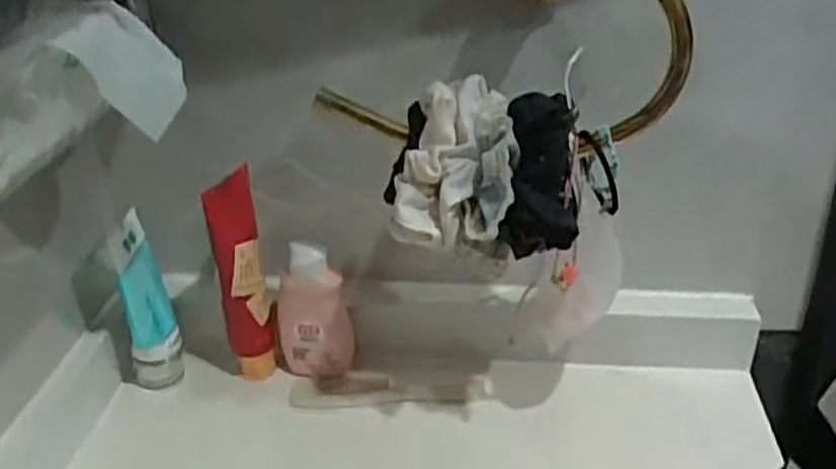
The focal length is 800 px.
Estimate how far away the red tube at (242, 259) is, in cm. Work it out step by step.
Endpoints: (224, 179), (257, 381)
Real size ≈ 15.1 cm
Size in pixels = √((257 - 224)² + (381 - 179)²) = 205 px
Depth = focal length × real size / size in pixels = 800 × 15.1 / 205 = 58.9 cm
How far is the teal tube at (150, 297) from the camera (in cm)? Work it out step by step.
Endpoints: (128, 209), (164, 387)
Real size ≈ 13.7 cm
Size in pixels = √((164 - 128)² + (387 - 209)²) = 182 px
Depth = focal length × real size / size in pixels = 800 × 13.7 / 182 = 60.2 cm
